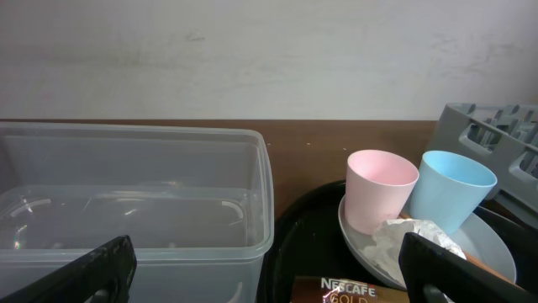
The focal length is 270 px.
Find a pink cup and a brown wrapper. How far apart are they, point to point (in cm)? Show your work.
Pink cup: pixel (382, 200), depth: about 29.8 cm
Brown wrapper: pixel (314, 289), depth: about 25.6 cm
Offset in the image plane: about 11.1 cm
Depth offset = 29.8 - 25.6 = 4.2 cm
Distance = sqrt(offset in the image plane^2 + depth offset^2) = sqrt(11.1^2 + 4.2^2) = 11.9 cm
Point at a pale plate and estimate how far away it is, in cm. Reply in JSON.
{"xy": [475, 236], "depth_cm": 33.4}
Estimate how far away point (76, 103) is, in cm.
56.3
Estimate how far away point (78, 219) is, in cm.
32.2
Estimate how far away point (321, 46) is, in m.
0.582
